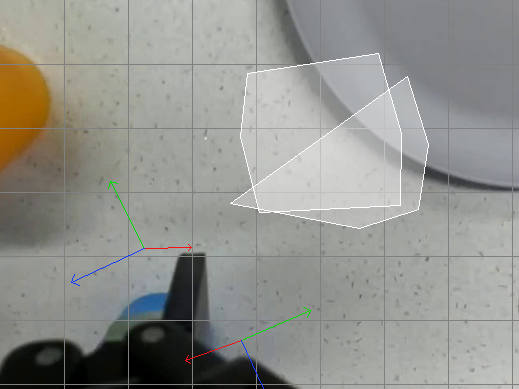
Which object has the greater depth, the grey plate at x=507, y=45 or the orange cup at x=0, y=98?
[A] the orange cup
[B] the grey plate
B
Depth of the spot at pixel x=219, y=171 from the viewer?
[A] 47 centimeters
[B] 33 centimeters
B
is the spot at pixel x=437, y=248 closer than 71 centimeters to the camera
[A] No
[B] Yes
B
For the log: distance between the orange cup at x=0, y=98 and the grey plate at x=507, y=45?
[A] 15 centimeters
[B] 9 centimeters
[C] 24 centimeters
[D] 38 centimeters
C
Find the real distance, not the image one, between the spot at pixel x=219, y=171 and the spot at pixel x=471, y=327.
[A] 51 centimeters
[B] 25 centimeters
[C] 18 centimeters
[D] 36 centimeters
C
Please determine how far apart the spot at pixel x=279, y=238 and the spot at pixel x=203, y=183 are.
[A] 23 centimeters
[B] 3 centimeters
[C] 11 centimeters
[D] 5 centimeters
D
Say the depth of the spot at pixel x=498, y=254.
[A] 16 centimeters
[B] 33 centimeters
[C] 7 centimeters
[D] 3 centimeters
B
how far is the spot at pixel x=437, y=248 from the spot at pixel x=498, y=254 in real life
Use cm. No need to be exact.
3 centimeters
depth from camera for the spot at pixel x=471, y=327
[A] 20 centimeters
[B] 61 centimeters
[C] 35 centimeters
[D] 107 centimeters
C
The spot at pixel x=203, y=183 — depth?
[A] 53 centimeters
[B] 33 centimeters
B
